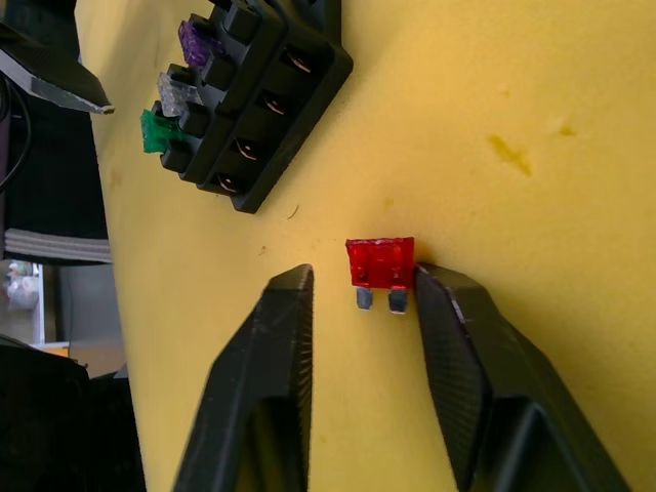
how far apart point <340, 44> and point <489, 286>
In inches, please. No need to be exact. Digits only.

3

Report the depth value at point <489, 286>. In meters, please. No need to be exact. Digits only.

0.09

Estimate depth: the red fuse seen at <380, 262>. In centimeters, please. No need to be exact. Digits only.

9

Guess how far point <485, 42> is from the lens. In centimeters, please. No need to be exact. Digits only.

9

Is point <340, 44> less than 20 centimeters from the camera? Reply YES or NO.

YES.

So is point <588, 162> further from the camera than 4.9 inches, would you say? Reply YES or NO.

NO.

